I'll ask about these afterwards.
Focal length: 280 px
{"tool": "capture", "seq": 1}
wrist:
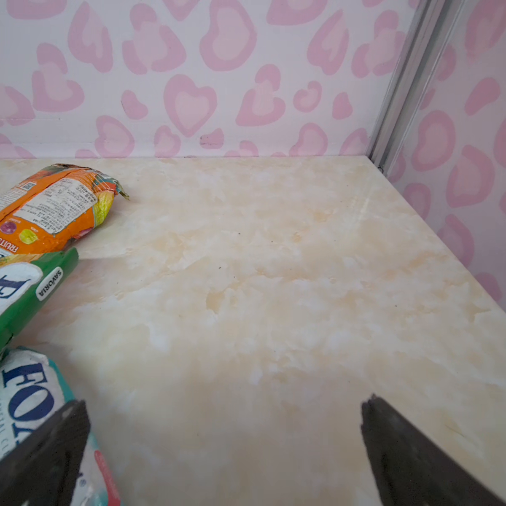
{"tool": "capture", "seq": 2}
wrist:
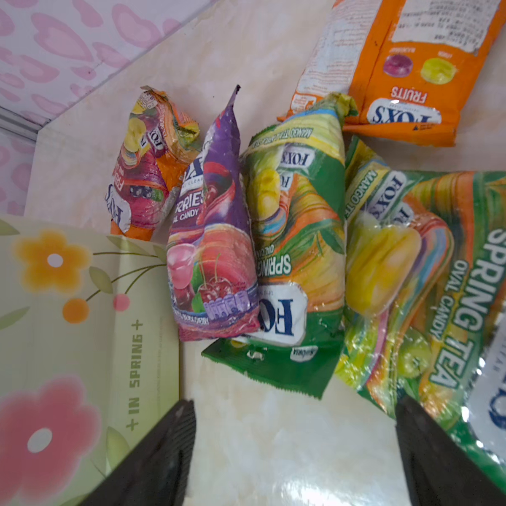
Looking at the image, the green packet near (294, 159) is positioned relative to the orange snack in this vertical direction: down.
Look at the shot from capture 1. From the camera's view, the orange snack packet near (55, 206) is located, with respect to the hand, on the left.
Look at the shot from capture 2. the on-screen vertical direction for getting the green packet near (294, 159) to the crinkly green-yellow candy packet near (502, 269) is down
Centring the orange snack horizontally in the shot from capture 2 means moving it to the left.
